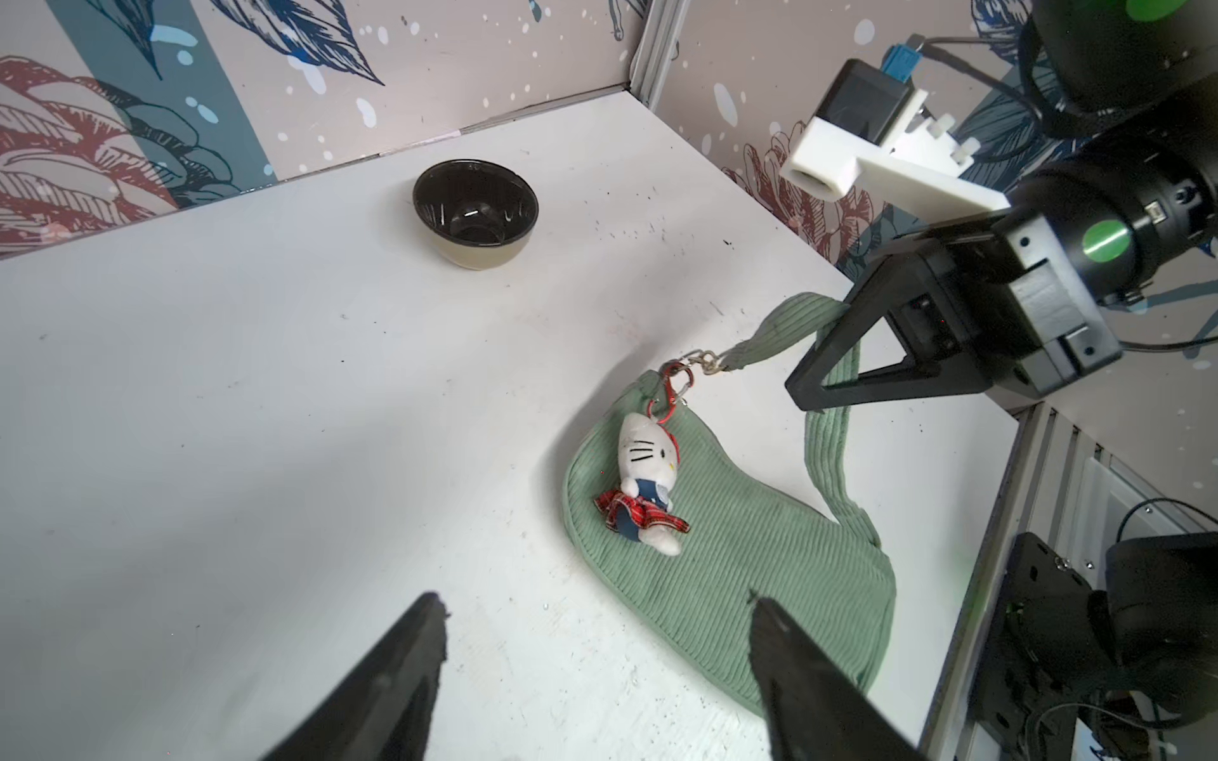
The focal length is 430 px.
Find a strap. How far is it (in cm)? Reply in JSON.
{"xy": [805, 315], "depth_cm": 22.5}
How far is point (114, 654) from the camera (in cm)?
23.5
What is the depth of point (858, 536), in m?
0.36
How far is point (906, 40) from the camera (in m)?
0.49
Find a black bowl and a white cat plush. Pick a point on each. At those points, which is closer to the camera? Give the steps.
Black bowl: pixel (476, 204), depth ≈ 43.4 cm
White cat plush: pixel (649, 455), depth ≈ 30.4 cm
Compare the depths: 30.4 < 43.4
Closer to the camera: white cat plush
